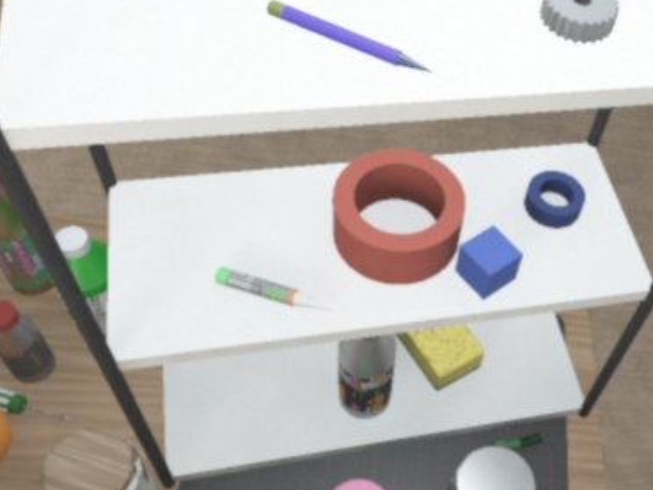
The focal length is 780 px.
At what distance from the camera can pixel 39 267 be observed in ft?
3.068

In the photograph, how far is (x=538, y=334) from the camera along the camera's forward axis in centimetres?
89.9

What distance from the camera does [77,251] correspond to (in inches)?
32.45

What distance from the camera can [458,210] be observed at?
64.1 cm

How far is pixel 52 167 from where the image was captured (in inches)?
92.10

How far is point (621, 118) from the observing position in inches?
96.99

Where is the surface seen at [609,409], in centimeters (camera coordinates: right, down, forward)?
(70.0, 40.9, 184.8)

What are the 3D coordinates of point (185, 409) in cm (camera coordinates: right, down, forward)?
(-14.5, 17.4, 85.6)

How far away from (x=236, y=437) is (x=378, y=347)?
19.7 centimetres

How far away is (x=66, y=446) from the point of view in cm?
74.4

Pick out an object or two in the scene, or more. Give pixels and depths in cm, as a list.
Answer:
- marker (265, 288): 64.0 cm
- screwdriver (7, 400): 86.1 cm

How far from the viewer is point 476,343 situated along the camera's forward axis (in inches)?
33.52

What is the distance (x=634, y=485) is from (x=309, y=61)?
161.0 cm
